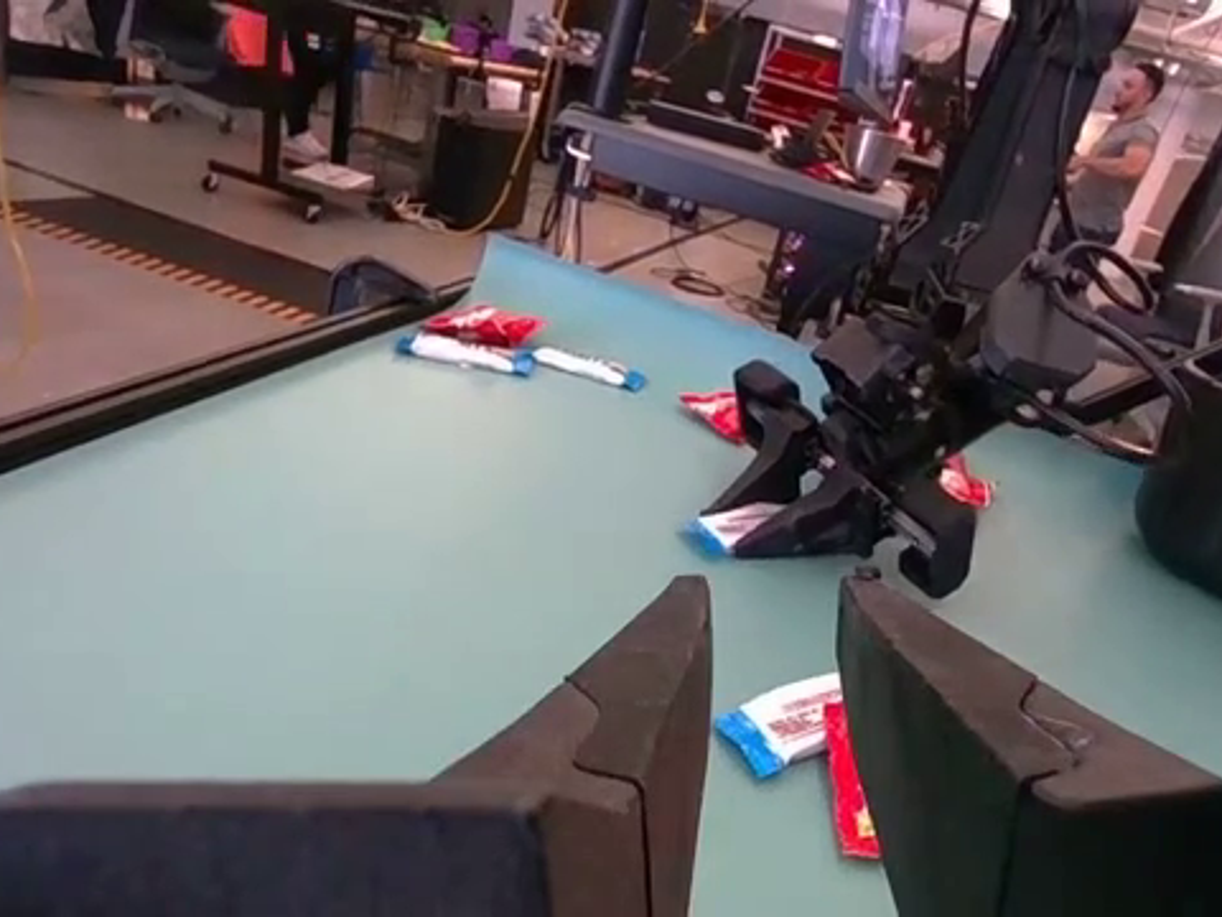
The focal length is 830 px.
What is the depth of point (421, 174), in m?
4.260
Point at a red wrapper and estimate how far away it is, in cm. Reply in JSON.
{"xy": [487, 327], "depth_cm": 65.0}
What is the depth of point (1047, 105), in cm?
48.4
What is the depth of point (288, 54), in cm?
384.9
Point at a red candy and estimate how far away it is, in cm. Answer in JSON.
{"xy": [714, 406], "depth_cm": 62.2}
